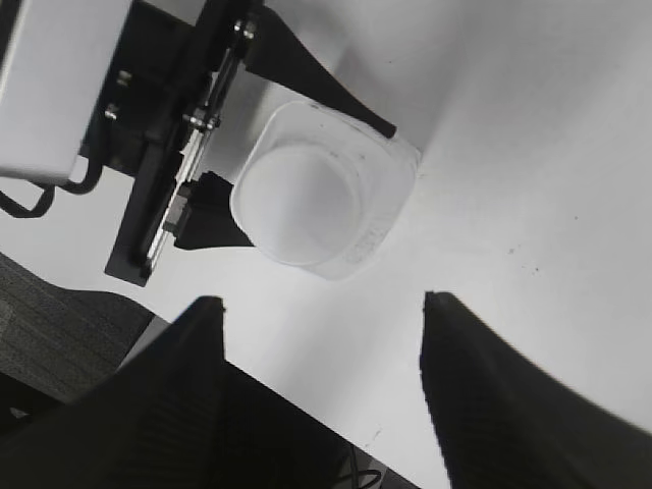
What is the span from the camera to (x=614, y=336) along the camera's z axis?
0.264 m

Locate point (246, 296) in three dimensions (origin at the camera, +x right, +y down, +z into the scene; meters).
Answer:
(-0.051, 0.044, 0.308)

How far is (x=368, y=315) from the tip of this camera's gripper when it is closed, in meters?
0.176

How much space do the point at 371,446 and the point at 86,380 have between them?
1222mm

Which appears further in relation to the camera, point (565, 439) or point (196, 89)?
point (196, 89)

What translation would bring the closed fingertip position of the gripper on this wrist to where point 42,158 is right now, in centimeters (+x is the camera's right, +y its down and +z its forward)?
(-7.3, -4.3, 1.0)

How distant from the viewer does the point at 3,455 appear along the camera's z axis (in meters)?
0.062

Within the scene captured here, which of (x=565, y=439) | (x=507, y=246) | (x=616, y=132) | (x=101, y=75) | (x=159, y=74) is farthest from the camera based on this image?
(x=507, y=246)

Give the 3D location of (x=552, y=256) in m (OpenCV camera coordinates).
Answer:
(0.117, 0.016, 0.262)

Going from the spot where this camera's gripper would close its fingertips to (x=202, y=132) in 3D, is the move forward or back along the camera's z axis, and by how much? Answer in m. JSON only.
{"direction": "forward", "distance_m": 0.073}

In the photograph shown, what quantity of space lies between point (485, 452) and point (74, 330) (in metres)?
1.387

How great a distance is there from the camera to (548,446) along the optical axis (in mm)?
63

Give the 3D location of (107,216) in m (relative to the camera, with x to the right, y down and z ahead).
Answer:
(-0.138, -0.006, 0.315)

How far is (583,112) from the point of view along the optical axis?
0.791 ft

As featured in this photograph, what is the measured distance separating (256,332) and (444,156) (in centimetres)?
15.6

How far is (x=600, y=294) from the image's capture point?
0.260 m

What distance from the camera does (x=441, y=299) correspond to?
0.114 m

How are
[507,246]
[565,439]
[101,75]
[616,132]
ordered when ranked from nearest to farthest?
[565,439] → [101,75] → [616,132] → [507,246]

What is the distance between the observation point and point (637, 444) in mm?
64

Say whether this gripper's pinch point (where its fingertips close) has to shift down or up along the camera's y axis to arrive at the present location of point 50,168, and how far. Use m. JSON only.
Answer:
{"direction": "up", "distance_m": 0.041}

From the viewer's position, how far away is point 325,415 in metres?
0.317

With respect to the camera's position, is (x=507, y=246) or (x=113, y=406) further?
(x=507, y=246)

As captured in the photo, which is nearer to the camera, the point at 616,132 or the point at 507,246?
the point at 616,132

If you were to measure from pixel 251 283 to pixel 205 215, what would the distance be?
105mm

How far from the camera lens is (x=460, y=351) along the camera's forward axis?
0.304 feet

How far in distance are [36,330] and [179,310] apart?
1.202 m
